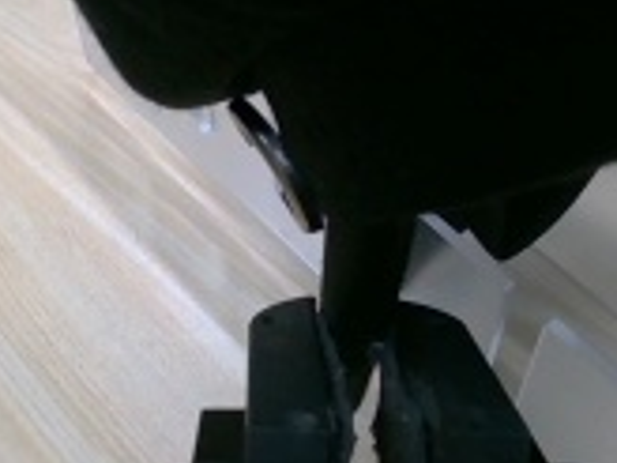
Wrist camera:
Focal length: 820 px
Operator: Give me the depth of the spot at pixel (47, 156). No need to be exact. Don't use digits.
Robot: Twenty-seven centimetres
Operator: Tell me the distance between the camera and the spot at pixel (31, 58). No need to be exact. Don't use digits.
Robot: Thirty centimetres
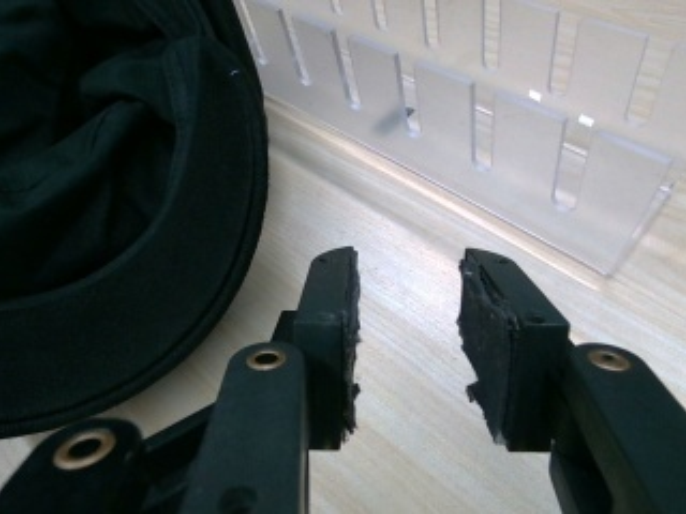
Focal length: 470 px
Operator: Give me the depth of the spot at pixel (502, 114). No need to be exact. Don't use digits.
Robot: Eighteen centimetres
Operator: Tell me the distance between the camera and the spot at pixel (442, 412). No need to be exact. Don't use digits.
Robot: Seventeen centimetres
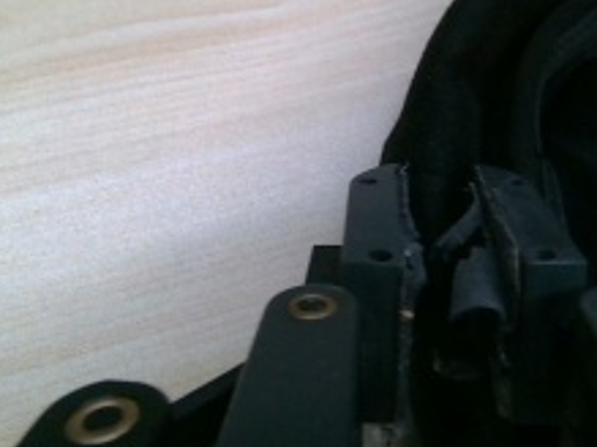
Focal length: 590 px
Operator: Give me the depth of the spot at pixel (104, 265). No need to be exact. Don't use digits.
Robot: Fourteen centimetres
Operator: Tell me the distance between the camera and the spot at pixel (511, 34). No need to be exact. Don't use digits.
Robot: Fourteen centimetres
